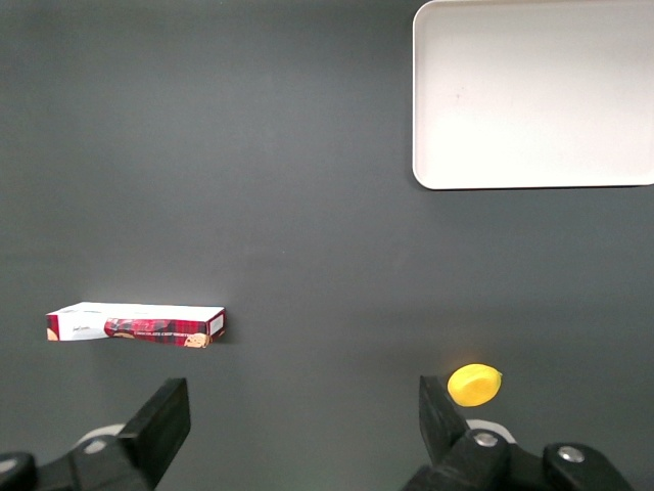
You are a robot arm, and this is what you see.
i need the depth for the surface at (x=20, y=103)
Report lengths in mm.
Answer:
602
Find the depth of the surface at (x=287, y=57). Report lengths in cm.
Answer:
57.9
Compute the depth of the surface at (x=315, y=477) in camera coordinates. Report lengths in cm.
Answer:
67.6
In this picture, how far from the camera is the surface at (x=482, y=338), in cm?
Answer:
62.6
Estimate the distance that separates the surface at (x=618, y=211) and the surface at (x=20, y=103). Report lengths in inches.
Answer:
36.1
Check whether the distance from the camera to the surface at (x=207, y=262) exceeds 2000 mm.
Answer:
Nope
